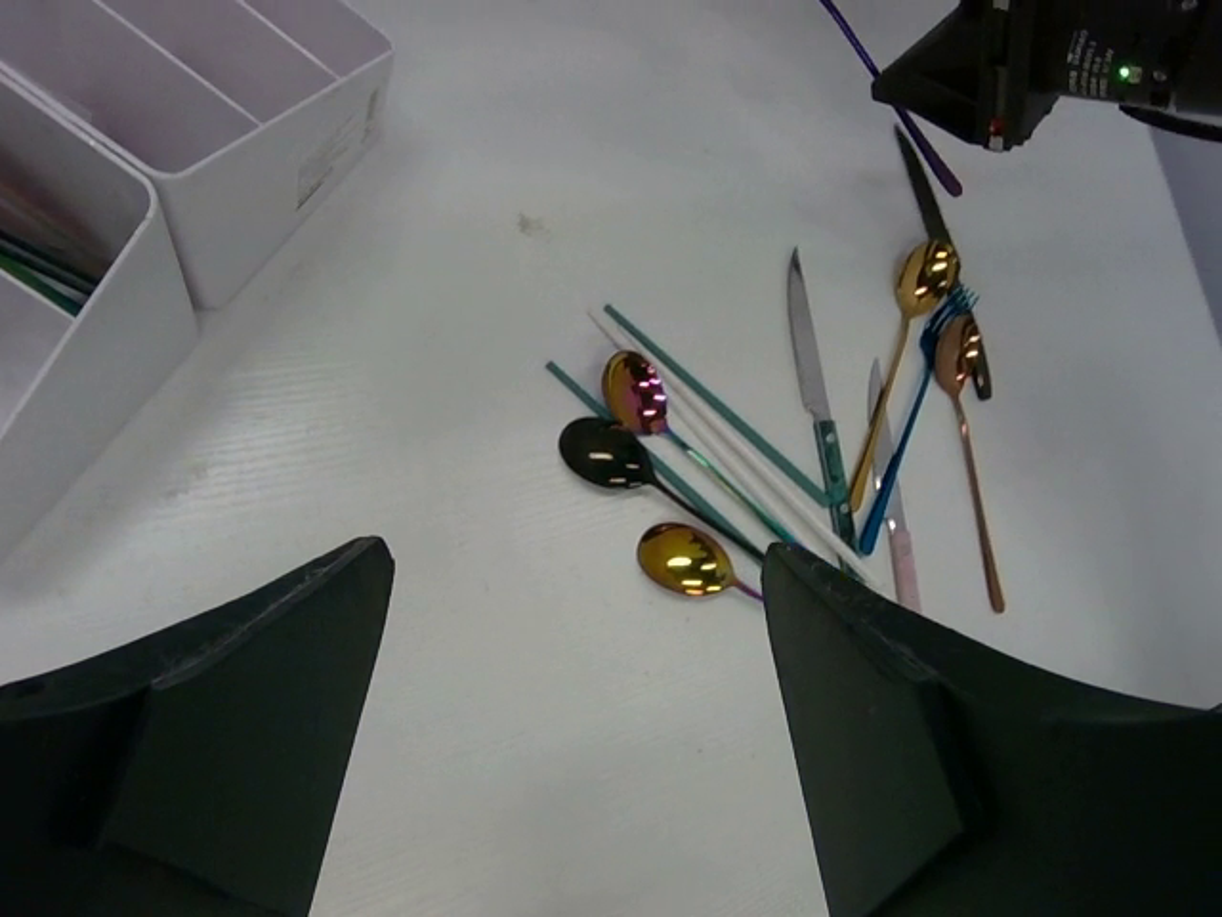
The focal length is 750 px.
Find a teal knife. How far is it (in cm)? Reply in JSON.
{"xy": [812, 386], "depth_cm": 48.4}
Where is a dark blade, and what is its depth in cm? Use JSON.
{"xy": [927, 199], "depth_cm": 54.8}
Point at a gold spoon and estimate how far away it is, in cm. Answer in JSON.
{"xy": [927, 281], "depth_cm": 51.3}
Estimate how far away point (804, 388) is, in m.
0.481
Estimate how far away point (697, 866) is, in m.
0.404
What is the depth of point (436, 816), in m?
0.362
